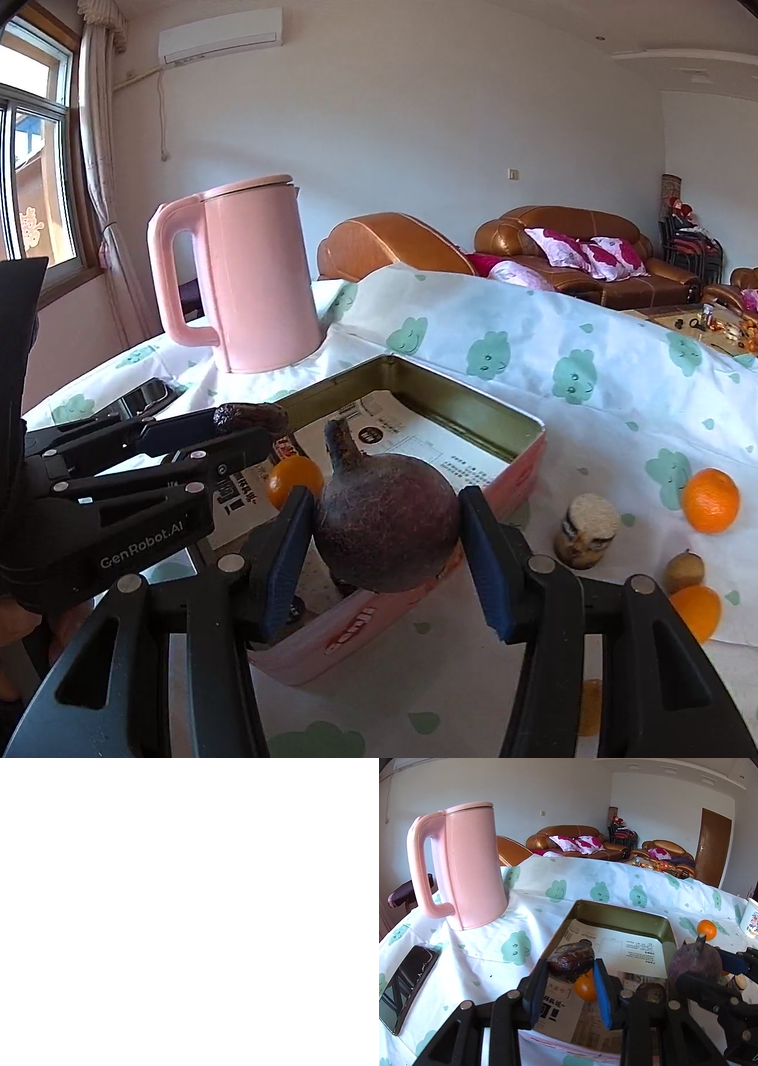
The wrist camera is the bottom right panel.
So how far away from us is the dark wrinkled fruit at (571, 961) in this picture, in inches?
roughly 4.2 inches
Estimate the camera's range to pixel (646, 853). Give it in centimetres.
roughly 302.2 centimetres
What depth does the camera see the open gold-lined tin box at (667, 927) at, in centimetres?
roughly 20.9 centimetres
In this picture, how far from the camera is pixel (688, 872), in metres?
roughly 2.529 metres
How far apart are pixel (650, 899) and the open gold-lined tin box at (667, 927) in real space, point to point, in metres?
roughly 0.151 metres
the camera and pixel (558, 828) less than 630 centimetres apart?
yep
